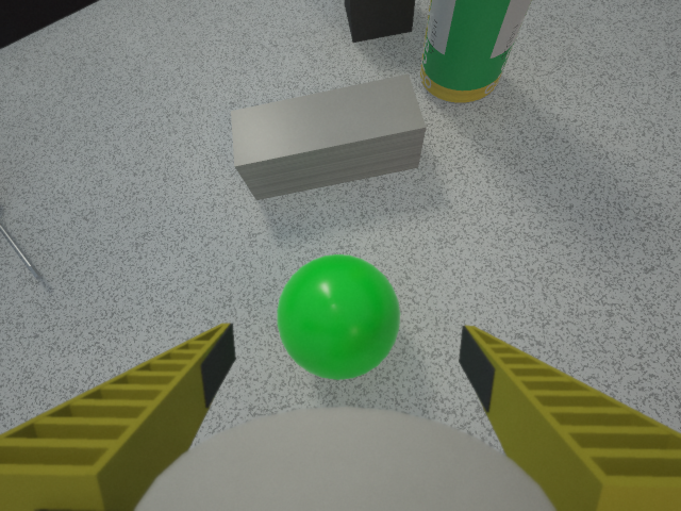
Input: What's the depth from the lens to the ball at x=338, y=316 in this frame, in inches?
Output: 5.1 in from the camera.
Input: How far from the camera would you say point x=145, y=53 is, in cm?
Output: About 27.9 cm from the camera.
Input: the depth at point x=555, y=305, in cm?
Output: It's roughly 17.7 cm from the lens.
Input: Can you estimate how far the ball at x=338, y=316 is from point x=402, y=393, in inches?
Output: I'd say 2.7 in.
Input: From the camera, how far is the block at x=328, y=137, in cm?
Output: Estimated at 18.4 cm.
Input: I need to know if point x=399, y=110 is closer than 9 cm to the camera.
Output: nope
